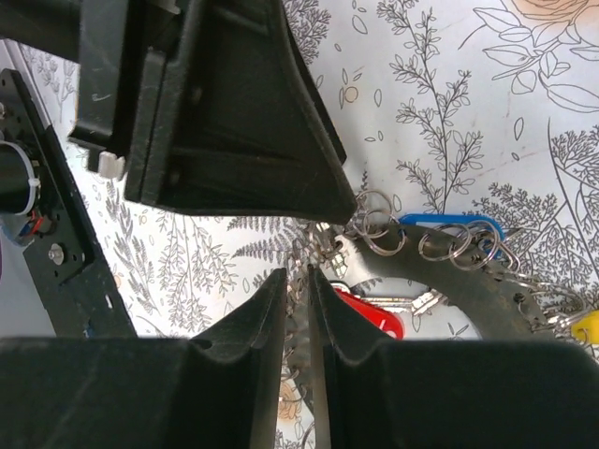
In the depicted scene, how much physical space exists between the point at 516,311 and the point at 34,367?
0.568ft

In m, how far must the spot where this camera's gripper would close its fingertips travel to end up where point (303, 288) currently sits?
0.063

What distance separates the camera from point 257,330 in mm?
83

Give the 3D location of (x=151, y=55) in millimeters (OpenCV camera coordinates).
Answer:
(-37, -43, 91)

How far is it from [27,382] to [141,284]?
0.276 metres

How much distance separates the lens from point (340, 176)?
0.139 m

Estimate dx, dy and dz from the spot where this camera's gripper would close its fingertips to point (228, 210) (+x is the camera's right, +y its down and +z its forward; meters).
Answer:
(-0.024, -0.026, -0.017)

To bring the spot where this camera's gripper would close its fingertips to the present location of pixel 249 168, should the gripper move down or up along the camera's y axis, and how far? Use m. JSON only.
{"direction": "up", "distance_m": 0.040}

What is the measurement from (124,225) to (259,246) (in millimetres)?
130

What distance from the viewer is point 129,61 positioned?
100mm

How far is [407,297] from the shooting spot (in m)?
0.184

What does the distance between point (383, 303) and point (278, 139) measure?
0.107 meters

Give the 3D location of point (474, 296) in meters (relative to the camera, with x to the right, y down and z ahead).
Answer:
(0.079, 0.030, 0.165)

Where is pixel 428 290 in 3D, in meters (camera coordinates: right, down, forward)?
(0.063, 0.030, 0.179)

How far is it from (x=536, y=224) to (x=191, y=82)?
14.3 cm

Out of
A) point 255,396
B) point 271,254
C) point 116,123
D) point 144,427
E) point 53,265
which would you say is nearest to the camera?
point 144,427

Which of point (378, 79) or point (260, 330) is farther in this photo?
point (378, 79)

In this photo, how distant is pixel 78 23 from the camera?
9.8 centimetres

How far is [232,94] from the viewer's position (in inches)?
4.41

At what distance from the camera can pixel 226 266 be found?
0.240m

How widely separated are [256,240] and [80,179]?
0.610ft

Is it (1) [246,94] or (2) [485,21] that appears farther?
(2) [485,21]

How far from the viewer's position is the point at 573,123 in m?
0.141

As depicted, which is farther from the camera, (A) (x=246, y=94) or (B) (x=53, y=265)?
(B) (x=53, y=265)

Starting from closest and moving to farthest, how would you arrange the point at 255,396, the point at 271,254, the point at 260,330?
the point at 255,396 < the point at 260,330 < the point at 271,254

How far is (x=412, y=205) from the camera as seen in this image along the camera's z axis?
0.176m

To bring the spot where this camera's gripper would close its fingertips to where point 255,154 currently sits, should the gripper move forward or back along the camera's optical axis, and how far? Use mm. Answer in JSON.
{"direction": "back", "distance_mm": 25}
